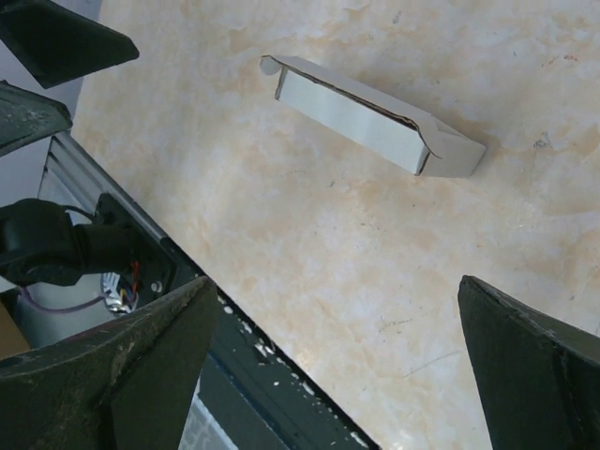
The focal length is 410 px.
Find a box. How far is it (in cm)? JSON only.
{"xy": [387, 126], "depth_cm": 23.6}
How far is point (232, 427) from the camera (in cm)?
42.1
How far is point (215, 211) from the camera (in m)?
0.448
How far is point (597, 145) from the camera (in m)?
0.248
